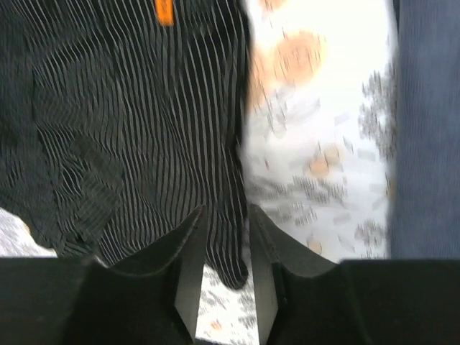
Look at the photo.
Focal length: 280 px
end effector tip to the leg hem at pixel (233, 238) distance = 0.071m.
